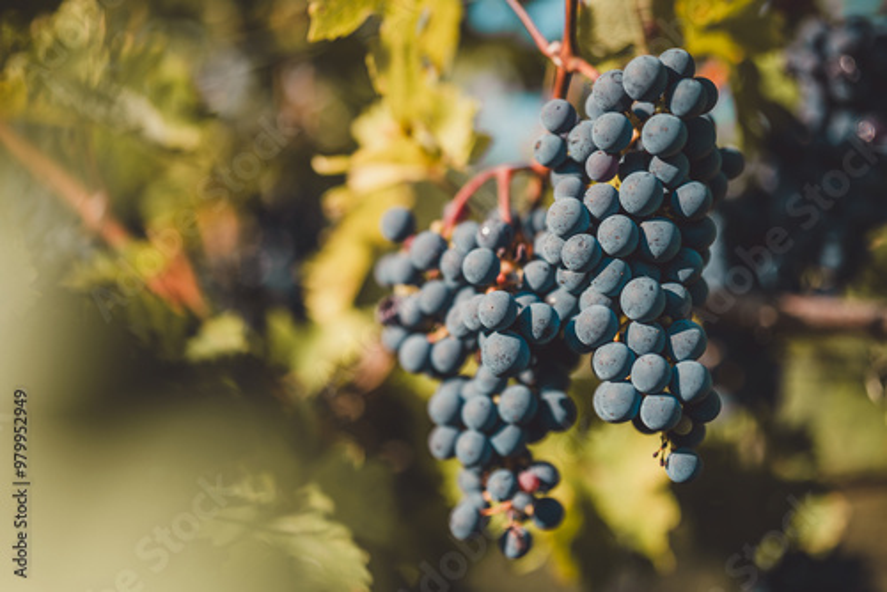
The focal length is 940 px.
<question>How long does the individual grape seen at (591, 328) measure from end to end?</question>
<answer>1.5 centimeters</answer>
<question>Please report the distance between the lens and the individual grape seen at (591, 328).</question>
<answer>25.7 centimeters</answer>
